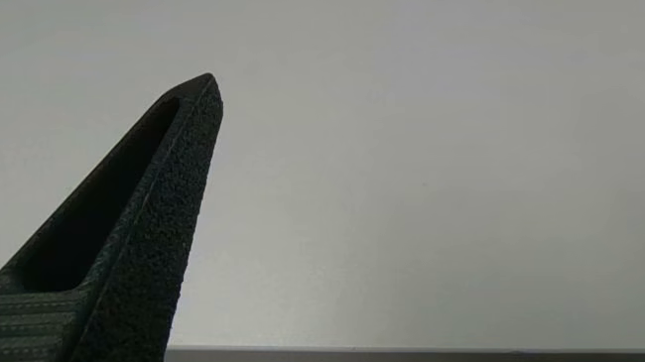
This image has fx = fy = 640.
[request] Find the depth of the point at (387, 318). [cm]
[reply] 25.0
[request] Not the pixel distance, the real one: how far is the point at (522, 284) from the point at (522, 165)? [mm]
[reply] 58
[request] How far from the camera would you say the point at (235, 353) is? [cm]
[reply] 25.0
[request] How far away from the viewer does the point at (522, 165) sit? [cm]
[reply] 27.9
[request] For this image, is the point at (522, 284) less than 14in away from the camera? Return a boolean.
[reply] True
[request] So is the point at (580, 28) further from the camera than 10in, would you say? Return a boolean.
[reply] True
